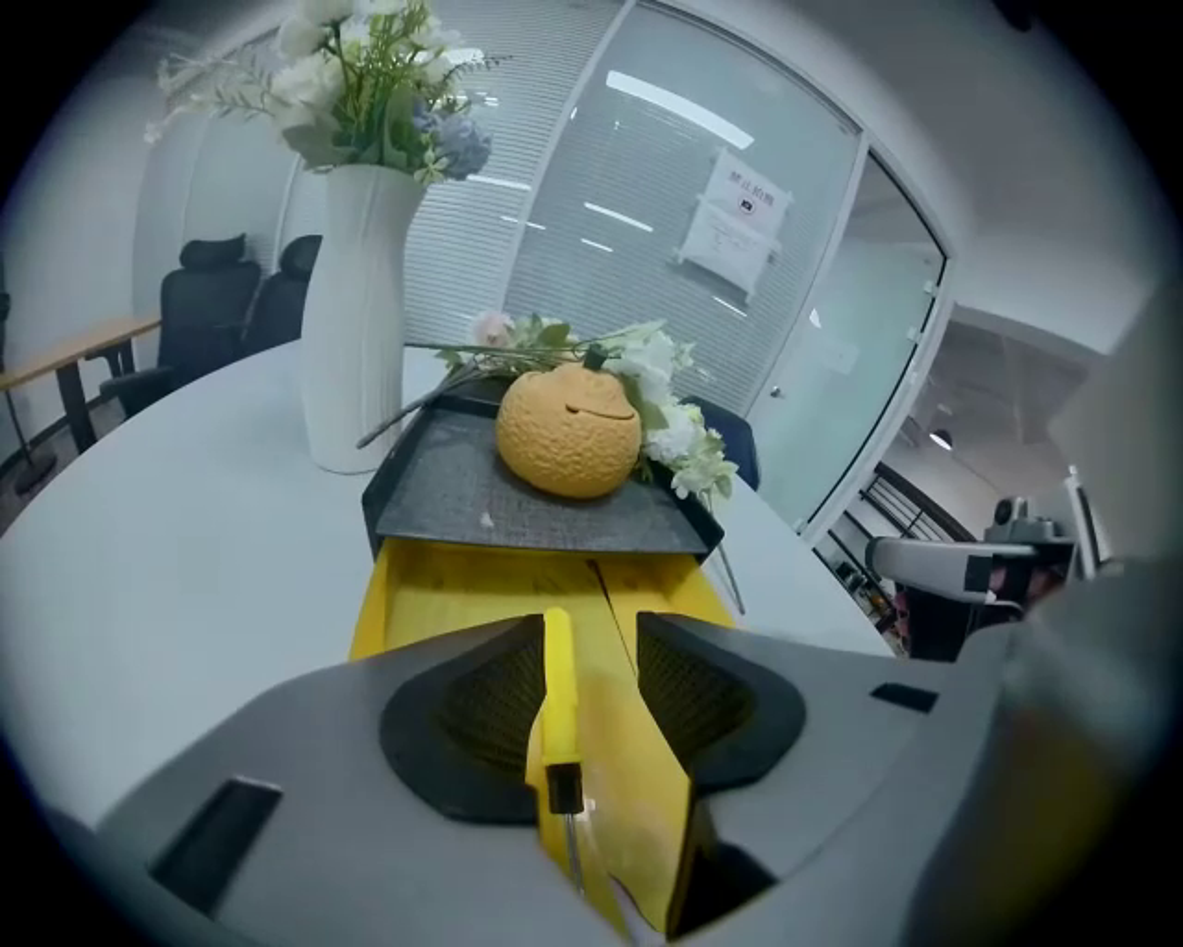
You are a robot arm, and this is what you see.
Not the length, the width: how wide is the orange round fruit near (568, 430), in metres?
I'd estimate 0.085 metres.
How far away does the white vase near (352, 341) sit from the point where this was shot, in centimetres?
Somewhere near 15.3 centimetres.
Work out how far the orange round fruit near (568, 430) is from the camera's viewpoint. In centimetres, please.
Somewhere near 14.4 centimetres.
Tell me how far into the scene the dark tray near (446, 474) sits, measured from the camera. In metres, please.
Looks like 0.156 metres.
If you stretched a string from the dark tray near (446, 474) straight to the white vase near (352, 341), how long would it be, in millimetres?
I get 129 millimetres.
